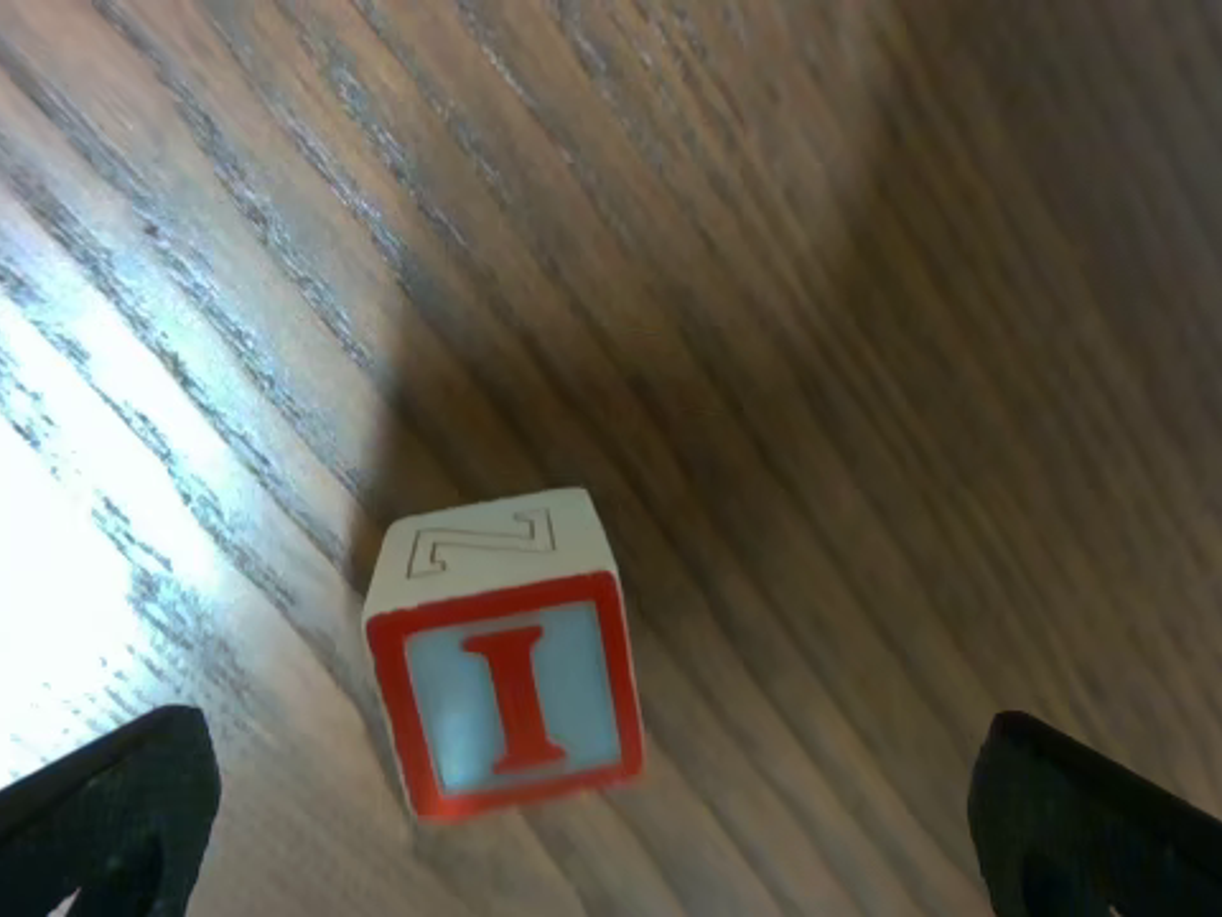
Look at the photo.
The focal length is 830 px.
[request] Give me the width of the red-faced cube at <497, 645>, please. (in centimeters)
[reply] 2.9
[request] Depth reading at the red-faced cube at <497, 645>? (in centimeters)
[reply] 9.7
